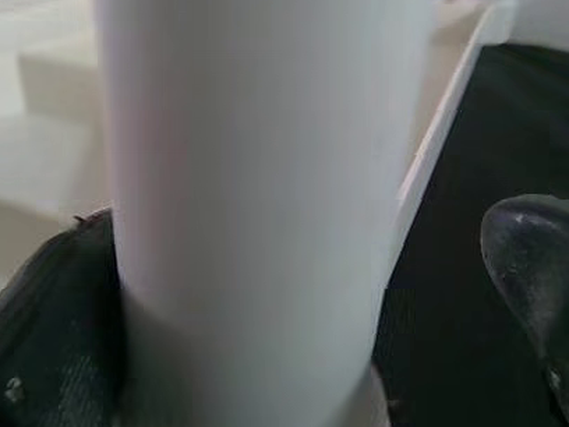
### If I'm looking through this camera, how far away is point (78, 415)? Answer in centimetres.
6.6 centimetres

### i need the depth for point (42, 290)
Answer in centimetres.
6.5 centimetres

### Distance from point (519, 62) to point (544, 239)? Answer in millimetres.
357 millimetres

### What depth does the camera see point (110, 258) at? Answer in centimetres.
7.3 centimetres

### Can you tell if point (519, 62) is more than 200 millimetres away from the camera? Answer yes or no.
yes

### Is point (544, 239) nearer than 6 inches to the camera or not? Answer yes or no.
yes

